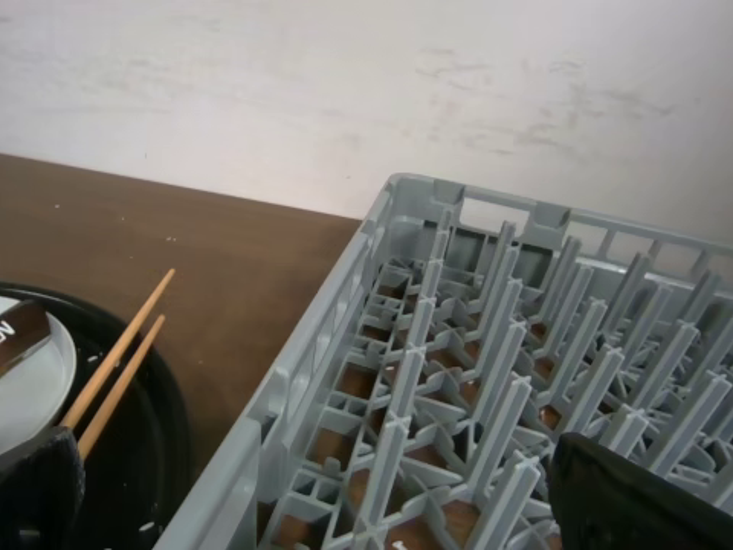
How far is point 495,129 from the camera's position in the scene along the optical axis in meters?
0.572

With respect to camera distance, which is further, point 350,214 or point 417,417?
point 350,214

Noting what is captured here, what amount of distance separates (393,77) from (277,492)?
45.5 centimetres

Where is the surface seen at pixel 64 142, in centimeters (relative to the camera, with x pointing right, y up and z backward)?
(-39.9, 17.6, -61.5)

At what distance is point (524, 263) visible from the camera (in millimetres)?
506

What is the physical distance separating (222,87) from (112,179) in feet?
0.643

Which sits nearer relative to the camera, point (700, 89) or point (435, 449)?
point (435, 449)

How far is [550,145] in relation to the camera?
22.67 inches

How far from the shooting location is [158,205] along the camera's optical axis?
22.60 inches

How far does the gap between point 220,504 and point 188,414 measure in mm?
166

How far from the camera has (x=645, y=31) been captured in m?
0.519

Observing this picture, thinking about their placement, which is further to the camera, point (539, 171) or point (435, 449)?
point (539, 171)

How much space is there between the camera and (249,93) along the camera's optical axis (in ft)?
1.872

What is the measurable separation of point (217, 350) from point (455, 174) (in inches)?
14.21

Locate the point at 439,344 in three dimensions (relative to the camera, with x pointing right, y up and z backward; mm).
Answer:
(57, -56, -407)

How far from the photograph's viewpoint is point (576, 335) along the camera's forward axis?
361 millimetres

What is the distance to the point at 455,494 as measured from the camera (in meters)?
0.282

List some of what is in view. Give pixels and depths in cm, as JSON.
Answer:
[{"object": "plate", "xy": [20, 404], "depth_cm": 28.2}]
